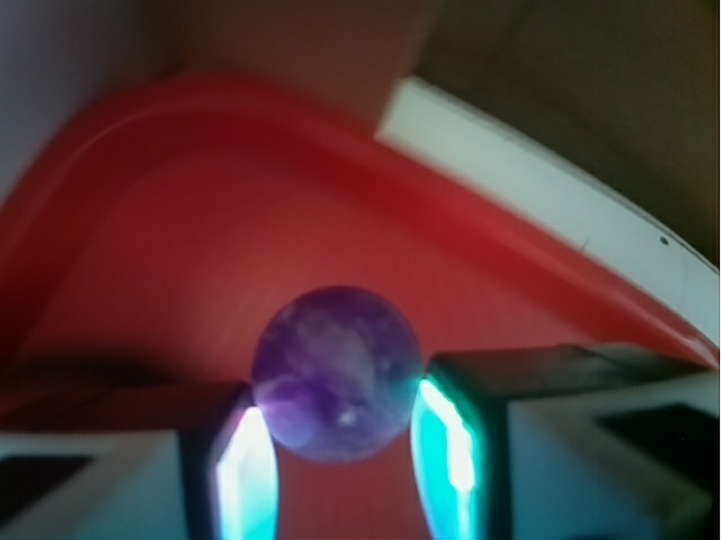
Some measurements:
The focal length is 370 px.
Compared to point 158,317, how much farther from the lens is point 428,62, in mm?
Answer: That's about 38 mm.
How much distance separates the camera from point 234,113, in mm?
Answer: 109 mm, roughly.
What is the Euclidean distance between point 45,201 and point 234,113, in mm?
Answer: About 59 mm apart.
